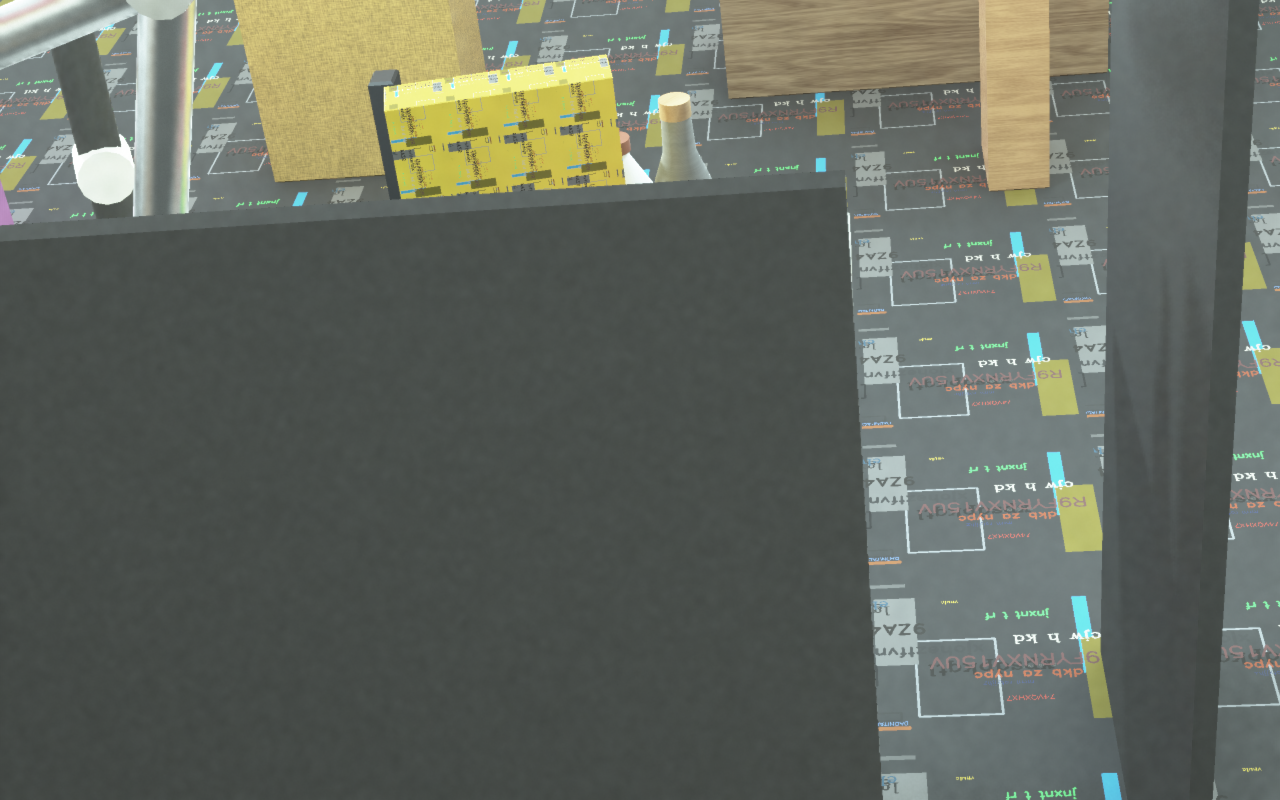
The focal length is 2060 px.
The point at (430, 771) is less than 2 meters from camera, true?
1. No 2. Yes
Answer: 2.
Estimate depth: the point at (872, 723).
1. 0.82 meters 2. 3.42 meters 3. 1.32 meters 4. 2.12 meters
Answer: 3.
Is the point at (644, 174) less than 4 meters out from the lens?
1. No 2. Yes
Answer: 2.
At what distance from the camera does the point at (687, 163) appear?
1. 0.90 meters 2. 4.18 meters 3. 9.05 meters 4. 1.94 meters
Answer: 4.
